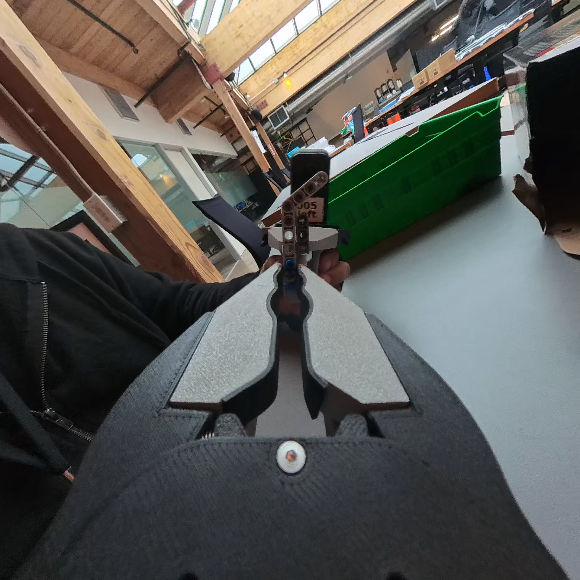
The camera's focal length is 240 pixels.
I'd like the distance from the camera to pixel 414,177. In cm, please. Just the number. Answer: 35.9
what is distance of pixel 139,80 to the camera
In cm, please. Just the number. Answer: 404.2
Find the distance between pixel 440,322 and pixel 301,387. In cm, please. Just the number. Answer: 14.3
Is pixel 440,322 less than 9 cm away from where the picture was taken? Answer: no
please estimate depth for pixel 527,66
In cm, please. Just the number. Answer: 17.7
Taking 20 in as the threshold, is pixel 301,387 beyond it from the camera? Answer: no
